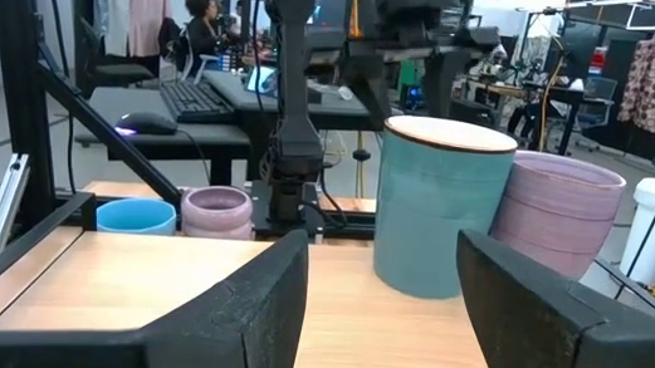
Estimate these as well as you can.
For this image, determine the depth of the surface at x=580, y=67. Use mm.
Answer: 4238 millimetres
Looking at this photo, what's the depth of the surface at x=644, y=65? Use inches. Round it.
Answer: 178 inches
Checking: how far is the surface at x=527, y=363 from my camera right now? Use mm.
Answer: 71 millimetres
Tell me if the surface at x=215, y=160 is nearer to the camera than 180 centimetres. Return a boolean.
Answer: True
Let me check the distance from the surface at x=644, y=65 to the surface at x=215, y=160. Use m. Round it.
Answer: 5.51 metres
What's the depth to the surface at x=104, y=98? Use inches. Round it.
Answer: 46 inches
